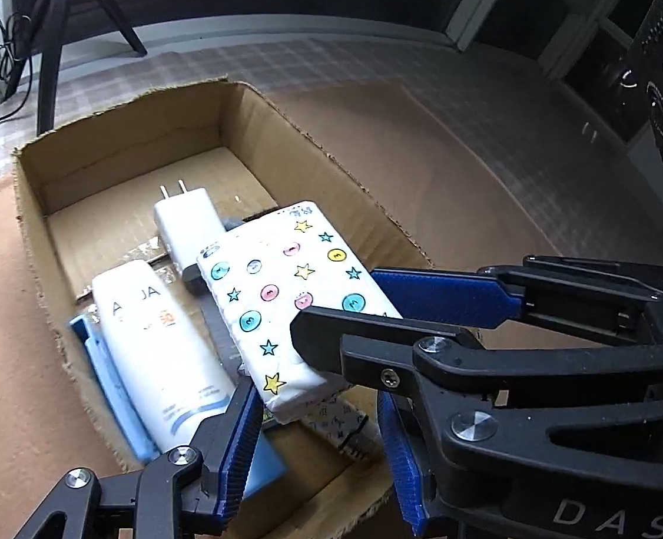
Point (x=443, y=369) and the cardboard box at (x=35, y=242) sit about 19 centimeters from each other.
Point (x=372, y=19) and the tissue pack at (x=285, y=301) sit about 67 centimeters from each other.
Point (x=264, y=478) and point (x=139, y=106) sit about 23 centimeters from each other.
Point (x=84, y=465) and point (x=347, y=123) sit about 36 centimeters from each other.
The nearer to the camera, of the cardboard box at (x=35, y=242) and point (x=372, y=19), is the cardboard box at (x=35, y=242).
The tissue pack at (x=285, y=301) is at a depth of 12 centimeters.
